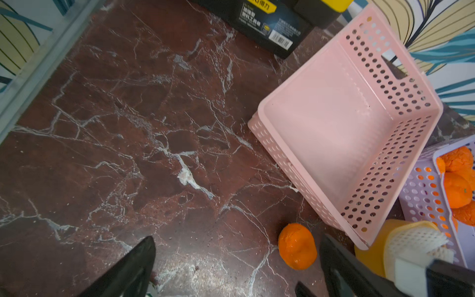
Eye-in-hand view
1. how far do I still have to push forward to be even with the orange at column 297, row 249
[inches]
4.0 inches
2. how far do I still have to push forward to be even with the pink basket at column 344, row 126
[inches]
11.1 inches
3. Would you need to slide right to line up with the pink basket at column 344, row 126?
Yes
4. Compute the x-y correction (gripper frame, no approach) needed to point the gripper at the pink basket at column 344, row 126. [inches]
9.2 inches to the right, then 1.4 inches down
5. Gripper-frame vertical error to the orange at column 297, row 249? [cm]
15.9 centimetres down
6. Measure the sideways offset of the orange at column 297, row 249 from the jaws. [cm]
9.4 centimetres to the right
